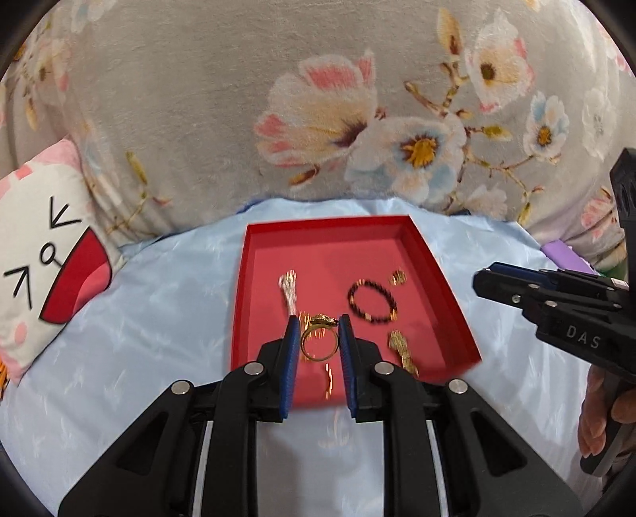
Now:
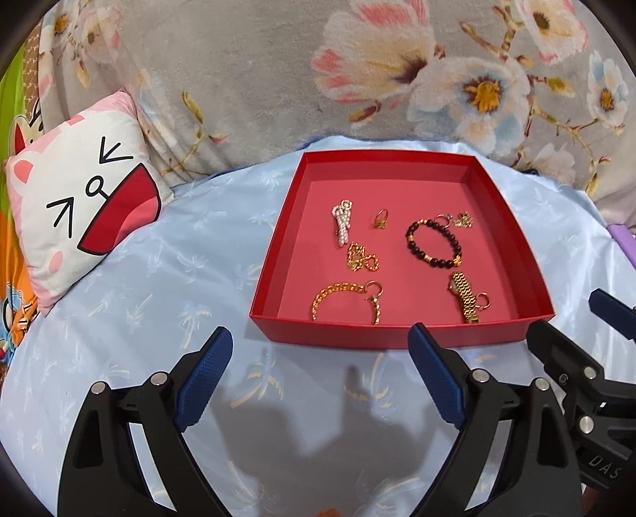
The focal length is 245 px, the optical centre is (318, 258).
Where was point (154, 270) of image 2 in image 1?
[119, 345]
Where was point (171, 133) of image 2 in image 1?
[116, 191]
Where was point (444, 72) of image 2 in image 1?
[383, 132]
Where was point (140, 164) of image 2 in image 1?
[88, 228]
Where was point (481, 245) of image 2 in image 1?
[415, 300]
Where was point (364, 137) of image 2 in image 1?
[303, 198]
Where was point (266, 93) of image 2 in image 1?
[209, 157]
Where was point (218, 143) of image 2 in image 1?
[162, 205]
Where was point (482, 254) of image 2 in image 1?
[416, 309]
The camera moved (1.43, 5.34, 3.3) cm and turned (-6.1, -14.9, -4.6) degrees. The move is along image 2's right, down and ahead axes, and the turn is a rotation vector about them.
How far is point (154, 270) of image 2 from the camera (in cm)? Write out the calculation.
Same point in image 1: (119, 345)
Lens distortion: too large to triangulate
Depth ≈ 27.5 cm
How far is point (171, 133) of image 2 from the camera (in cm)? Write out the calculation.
Same point in image 1: (116, 191)
Lens distortion: too large to triangulate
Depth ≈ 37.5 cm
